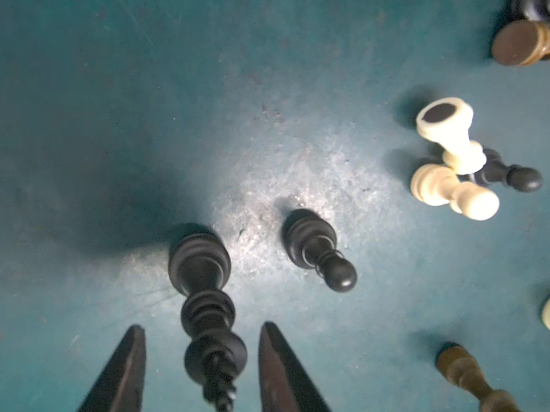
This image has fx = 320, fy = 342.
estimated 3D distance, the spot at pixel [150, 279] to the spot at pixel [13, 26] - 10.1 cm
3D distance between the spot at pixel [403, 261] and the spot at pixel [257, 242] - 6.8 cm
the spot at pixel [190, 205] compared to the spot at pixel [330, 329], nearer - The spot at pixel [190, 205]
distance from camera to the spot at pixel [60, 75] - 9.4 cm
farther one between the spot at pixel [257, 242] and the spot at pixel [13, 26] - The spot at pixel [257, 242]
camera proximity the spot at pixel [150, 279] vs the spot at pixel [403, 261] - The spot at pixel [150, 279]
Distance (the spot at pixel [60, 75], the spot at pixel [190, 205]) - 6.5 cm
